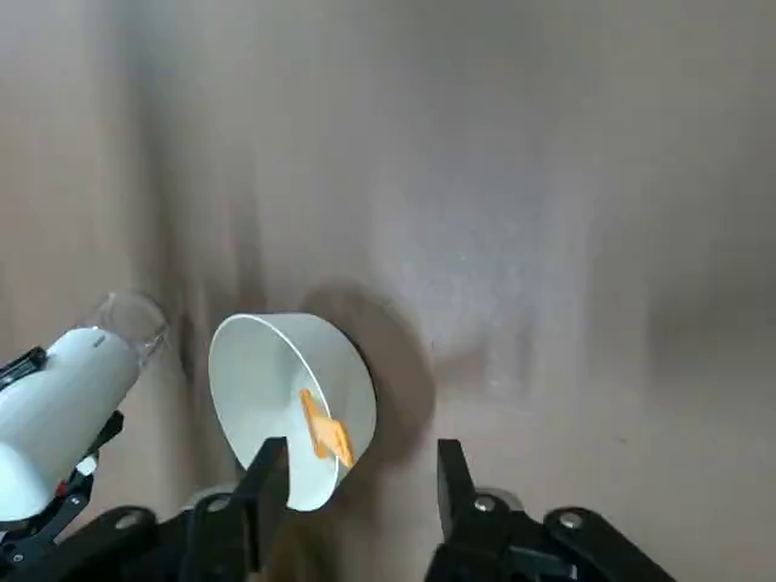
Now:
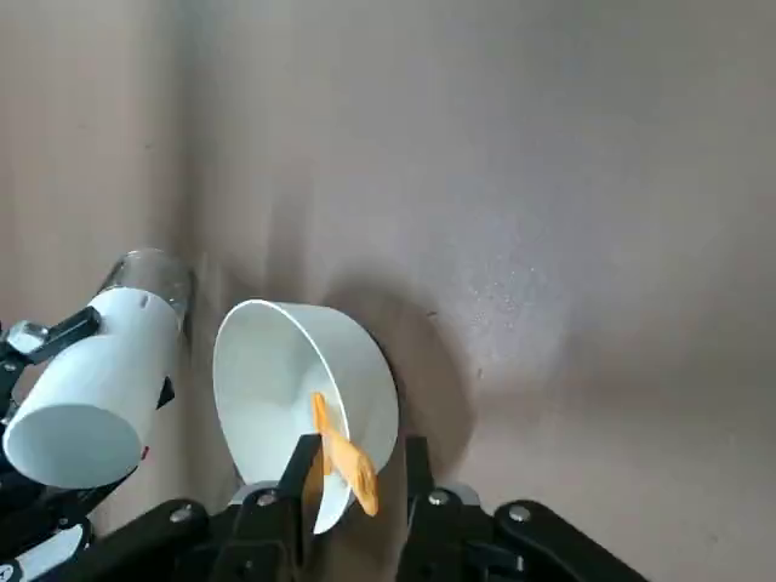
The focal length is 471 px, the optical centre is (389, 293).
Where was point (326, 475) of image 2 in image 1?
[321, 459]
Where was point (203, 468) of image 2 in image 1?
[214, 482]
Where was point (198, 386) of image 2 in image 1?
[198, 406]
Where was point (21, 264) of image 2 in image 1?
[10, 323]
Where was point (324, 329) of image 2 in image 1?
[299, 329]
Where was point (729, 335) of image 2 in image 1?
[606, 280]
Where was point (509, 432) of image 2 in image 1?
[464, 391]
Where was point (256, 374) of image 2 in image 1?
[248, 381]
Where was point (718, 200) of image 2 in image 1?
[580, 178]
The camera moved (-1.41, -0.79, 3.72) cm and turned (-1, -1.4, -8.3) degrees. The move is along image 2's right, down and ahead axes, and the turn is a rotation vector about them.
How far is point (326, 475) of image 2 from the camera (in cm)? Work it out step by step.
Match in image 1: (321, 459)
Lens distortion: small
Without the rotation = (321, 459) rotated by (1, 1.4, 8.3) degrees = (311, 439)
Shift in y = 439 - 475 = -36 px
Pixels from centre = 439 - 293 = 146 px
Depth = (focal length · move down - pixels from centre · move ahead) / shift = (471 · (-0.79) - 146 · 3.72) / (-36) = (-372.09 - 543.12) / (-36) = -915.21 / (-36) = 25.4 cm
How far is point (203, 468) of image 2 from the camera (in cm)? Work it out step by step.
Match in image 1: (214, 482)
Lens distortion: small
Without the rotation = (214, 482) rotated by (1, 1.4, 8.3) degrees = (204, 445)
Shift in y = 445 - 468 = -23 px
Pixels from centre = 445 - 293 = 152 px
Depth = (focal length · move down - pixels from centre · move ahead) / shift = (471 · (-0.79) - 152 · 3.72) / (-23) = (-372.09 - 565.44) / (-23) = -937.53 / (-23) = 40.8 cm
